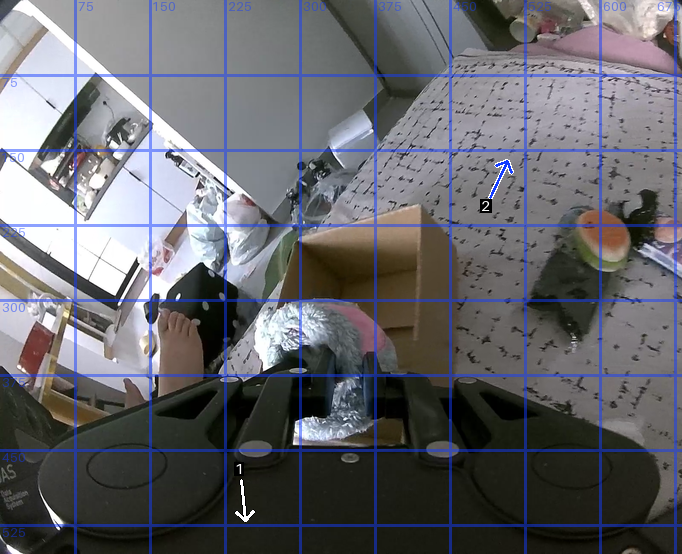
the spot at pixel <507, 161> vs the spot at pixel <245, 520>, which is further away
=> spot at pixel <507, 161>
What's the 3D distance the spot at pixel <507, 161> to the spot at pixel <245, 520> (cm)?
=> 40.9
